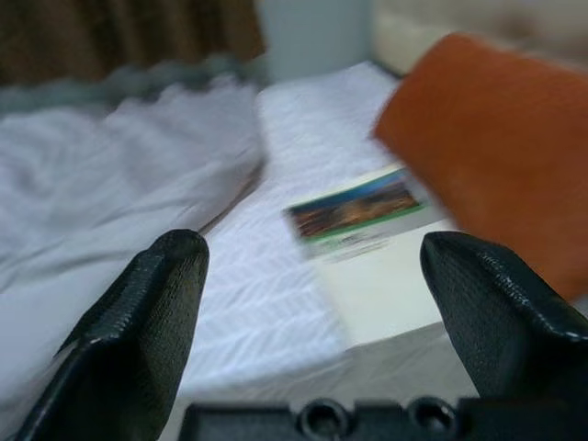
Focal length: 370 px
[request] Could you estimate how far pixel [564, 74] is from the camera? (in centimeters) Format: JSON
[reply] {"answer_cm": 42.6}
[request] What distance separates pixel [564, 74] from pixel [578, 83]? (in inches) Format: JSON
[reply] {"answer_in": 1.0}
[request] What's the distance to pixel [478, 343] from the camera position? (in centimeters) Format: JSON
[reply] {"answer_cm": 7.6}
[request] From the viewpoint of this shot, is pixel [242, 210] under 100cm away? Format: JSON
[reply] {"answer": true}
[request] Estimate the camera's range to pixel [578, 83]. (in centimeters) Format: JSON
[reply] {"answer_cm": 40.7}
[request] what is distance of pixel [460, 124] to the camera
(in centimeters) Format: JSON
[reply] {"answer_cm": 50.2}
